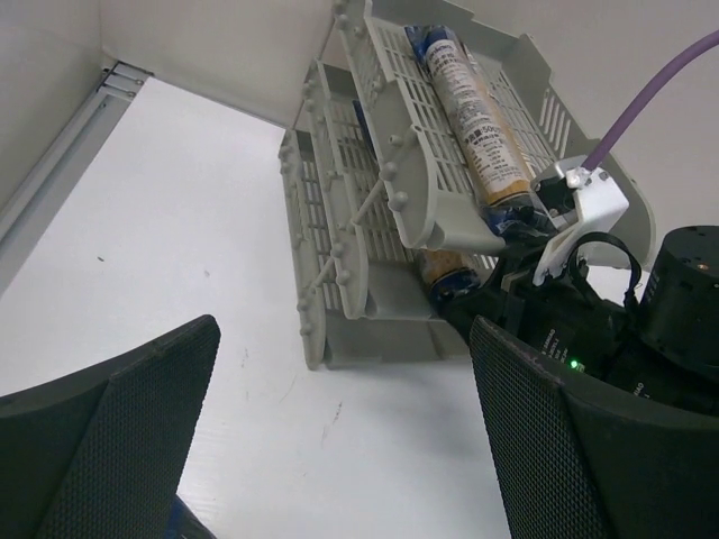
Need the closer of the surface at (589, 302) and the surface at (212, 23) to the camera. The surface at (589, 302)
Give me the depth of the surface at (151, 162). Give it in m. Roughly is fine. 0.52 meters
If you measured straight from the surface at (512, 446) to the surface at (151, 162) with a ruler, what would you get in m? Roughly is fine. 0.53 meters
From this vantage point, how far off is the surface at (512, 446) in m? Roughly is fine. 0.11 meters
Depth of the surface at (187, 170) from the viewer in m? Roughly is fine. 0.53 meters
